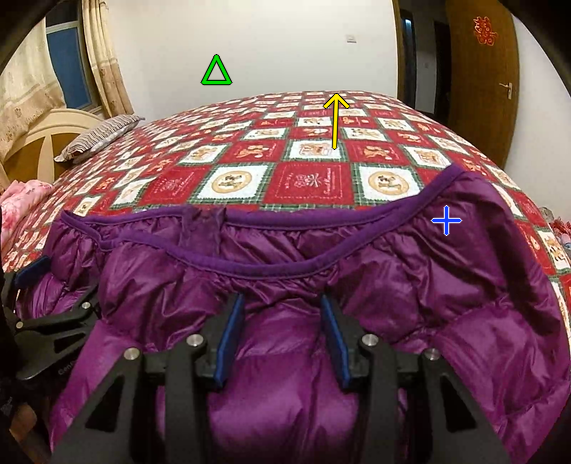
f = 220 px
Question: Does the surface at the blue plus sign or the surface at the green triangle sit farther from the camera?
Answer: the surface at the green triangle

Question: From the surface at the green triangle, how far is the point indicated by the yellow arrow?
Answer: 42.6 inches

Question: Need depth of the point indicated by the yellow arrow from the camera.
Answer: 27.1 inches

